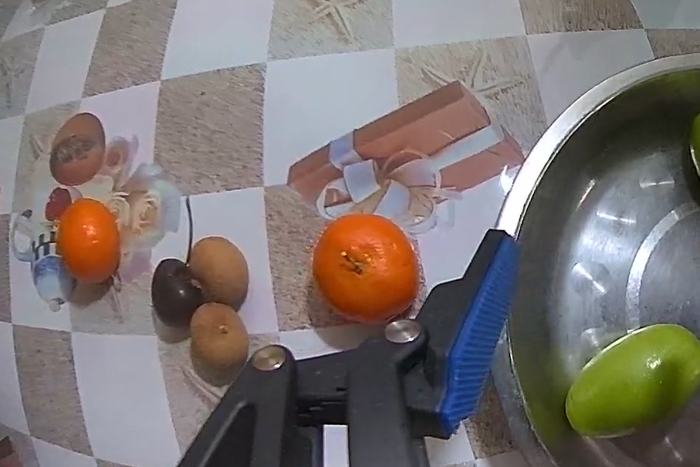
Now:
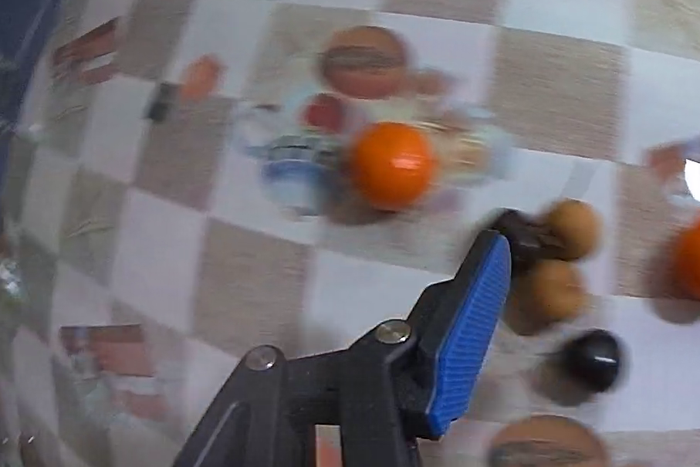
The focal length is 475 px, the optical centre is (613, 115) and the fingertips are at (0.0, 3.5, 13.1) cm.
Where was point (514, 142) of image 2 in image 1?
[178, 191]
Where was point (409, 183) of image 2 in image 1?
[93, 253]
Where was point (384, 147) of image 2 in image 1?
[70, 225]
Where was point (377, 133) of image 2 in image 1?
[67, 214]
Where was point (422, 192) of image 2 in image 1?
[120, 260]
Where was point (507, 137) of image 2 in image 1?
[172, 188]
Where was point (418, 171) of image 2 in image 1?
[99, 241]
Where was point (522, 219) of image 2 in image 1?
[177, 267]
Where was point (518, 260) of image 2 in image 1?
[177, 309]
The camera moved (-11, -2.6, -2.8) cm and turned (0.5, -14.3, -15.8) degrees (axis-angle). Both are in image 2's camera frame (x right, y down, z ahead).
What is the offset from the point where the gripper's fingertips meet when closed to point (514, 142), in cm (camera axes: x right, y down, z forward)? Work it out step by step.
Match in image 1: (178, 191)
Lens distortion: too large to triangulate
Depth ≈ 21.3 cm
Right of the camera = (x - centre x) × depth / focal length = (514 - 613) × 21.3 / 475 = -4.4 cm
Down from the camera = (y - centre y) × depth / focal length = (142 - 115) × 21.3 / 475 = 1.2 cm
Offset = (right, down, depth) - fingertips = (-4.4, 1.2, 21.3) - (0.0, 3.5, 13.1) = (-4.4, -2.3, 8.2) cm
Is that point where the fingertips would close? no
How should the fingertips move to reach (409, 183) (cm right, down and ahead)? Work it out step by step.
Match in image 1: (93, 253)
Lens distortion: too large to triangulate
Depth ≈ 17.2 cm
Right of the camera ≈ -8.0 cm
Down from the camera ≈ 2.7 cm
Offset = (right, down, depth) - fingertips = (-8.0, 2.7, 17.2) - (0.0, 3.5, 13.1) = (-8.0, -0.8, 4.1) cm
Is that point where the fingertips would close? no
